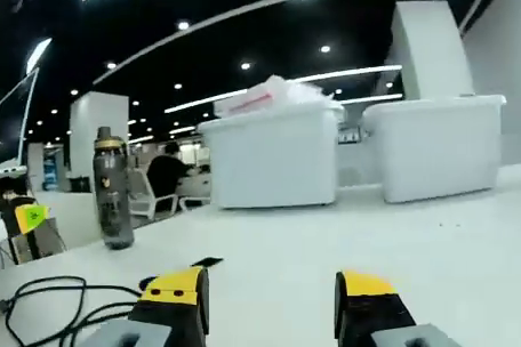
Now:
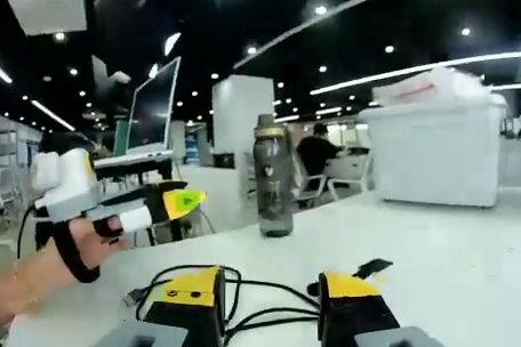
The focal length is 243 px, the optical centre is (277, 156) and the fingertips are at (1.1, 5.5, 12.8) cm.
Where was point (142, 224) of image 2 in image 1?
[0, 238]
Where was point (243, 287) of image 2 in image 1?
[87, 291]
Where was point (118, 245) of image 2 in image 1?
out of view
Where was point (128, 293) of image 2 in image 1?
out of view
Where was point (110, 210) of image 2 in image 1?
out of view
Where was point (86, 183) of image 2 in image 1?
out of view
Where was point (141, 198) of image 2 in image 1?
out of view
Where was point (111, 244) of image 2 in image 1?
out of view
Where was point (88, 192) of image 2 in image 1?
out of view
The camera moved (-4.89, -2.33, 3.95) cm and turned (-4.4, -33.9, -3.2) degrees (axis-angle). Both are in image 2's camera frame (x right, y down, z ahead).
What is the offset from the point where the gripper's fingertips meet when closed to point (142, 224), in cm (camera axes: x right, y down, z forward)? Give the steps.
Match in image 1: (0, 238)
Lens distortion: too large to triangulate
Depth by eye ~ 20.7 cm
Right of the camera ~ -13.5 cm
Down from the camera ~ 6.8 cm
Offset = (right, down, depth) - fingertips = (-13.5, 6.8, 20.7) - (1.1, 5.5, 12.8) = (-14.6, 1.3, 7.9) cm
Is that point where the fingertips would close? no
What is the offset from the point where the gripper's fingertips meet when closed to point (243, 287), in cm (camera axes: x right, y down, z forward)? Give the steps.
Match in image 1: (87, 291)
Lens distortion: too large to triangulate
Depth by eye ~ 27.5 cm
Right of the camera ~ -4.4 cm
Down from the camera ~ 16.8 cm
Offset = (right, down, depth) - fingertips = (-4.4, 16.8, 27.5) - (1.1, 5.5, 12.8) = (-5.5, 11.3, 14.7) cm
Is that point where the fingertips would close? no
